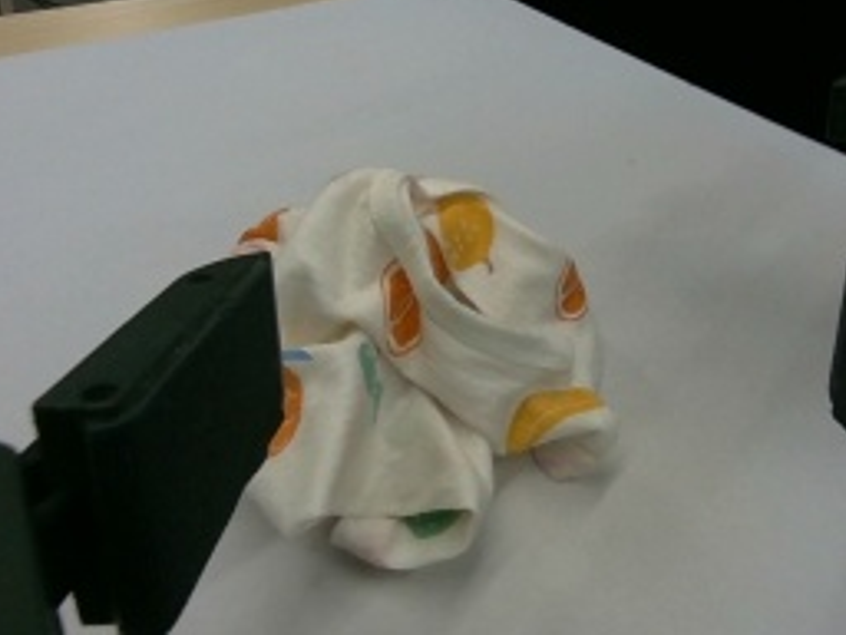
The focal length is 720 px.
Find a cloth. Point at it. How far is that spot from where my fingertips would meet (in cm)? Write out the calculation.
Where the fingertips would meet: pixel (567, 279), depth ~ 11.2 cm
Cloth: pixel (437, 322), depth ~ 22.5 cm
Forward = object depth - fingertip depth = 22.5 - 11.2 = 11.3 cm
Right of the fingertips ~ -3.0 cm
Down from the fingertips ~ 2.0 cm
Distance = sqrt(forward**2 + right**2 + down**2) = sqrt(11.3**2 + (-3.0)**2 + 2.0**2) = 11.9 cm
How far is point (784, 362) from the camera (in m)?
0.33
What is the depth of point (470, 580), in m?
0.22
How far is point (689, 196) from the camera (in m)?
0.43
